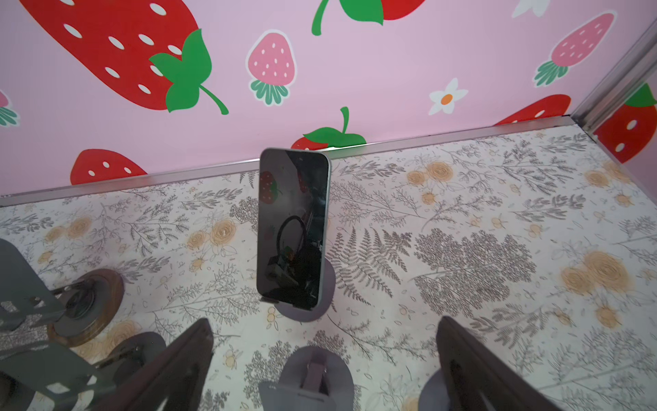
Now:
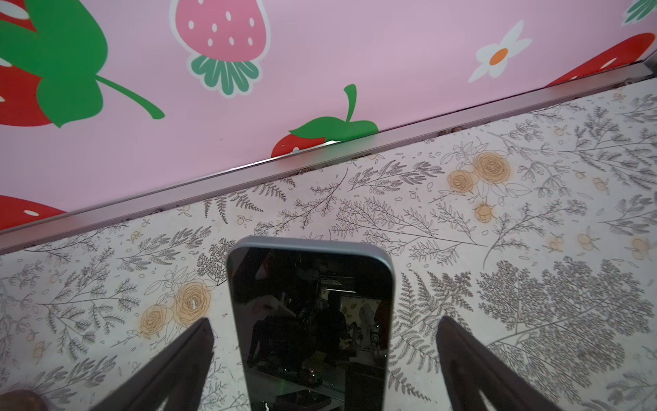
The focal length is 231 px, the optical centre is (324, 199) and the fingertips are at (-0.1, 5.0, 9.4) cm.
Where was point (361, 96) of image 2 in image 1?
[352, 115]
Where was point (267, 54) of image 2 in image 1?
[294, 83]
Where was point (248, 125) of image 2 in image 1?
[277, 126]
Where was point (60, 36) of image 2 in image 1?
[191, 63]
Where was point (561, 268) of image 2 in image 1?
[476, 237]
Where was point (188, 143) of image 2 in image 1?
[237, 134]
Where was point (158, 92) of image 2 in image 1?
[229, 98]
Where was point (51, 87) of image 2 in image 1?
[176, 89]
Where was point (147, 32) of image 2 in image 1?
[233, 65]
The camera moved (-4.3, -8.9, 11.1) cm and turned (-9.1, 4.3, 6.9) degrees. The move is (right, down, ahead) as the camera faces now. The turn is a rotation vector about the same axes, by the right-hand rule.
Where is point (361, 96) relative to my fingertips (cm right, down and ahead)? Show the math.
Match in image 1: (352, 115)
Lens distortion: small
Without the rotation = (352, 115) rotated by (9.1, -4.3, -6.9) degrees = (323, 69)
Disparity in x = 323 - 361 = -38 px
Pixels from centre = 323 - 324 = -1 px
Depth = (focal length · move right - pixels from centre · move ahead) / disparity = (231 · (-4.3) - (-1) · 11.1) / (-38) = (-993.3 - (-11.1)) / (-38) = -982.2 / (-38) = 25.8 cm
Right of the camera ≈ 4.1 cm
Down from the camera ≈ -10.8 cm
Offset = (right, down, depth) - fingertips = (4.1, -10.8, 25.8) - (-0.1, 5.0, 9.4) = (4.2, -15.8, 16.4) cm
Would closing now pinch that exact spot? no
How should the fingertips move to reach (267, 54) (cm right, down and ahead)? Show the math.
Match in image 1: (294, 83)
Lens distortion: small, but non-square pixels can throw off triangulation
Depth by eye ≈ 20.0 cm
Right of the camera ≈ -4.9 cm
Down from the camera ≈ -11.7 cm
Offset = (right, down, depth) - fingertips = (-4.9, -11.7, 20.0) - (-0.1, 5.0, 9.4) = (-4.8, -16.7, 10.6) cm
Would closing now pinch that exact spot? no
